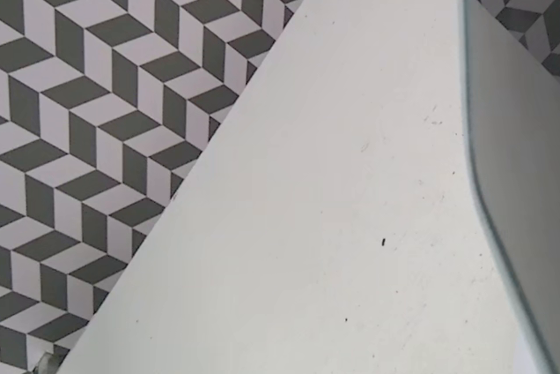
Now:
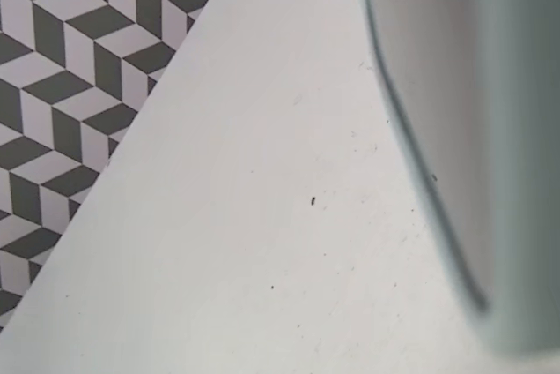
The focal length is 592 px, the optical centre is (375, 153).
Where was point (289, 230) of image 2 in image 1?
[360, 268]
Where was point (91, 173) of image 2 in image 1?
[155, 205]
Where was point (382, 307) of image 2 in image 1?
[454, 341]
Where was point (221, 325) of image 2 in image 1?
[295, 352]
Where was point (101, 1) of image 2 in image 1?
[172, 47]
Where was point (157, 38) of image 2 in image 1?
[219, 81]
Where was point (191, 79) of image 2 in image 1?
[256, 122]
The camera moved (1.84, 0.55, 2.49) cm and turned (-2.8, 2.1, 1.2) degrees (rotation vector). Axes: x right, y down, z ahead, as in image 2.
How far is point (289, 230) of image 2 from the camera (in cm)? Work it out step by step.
Same point in image 1: (360, 268)
Lens distortion: small, but non-square pixels can throw off triangulation
Depth by eye ≈ 22.7 cm
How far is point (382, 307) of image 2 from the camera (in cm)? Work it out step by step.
Same point in image 1: (454, 341)
Lens distortion: small, but non-square pixels can throw off triangulation
Depth by eye ≈ 17.9 cm
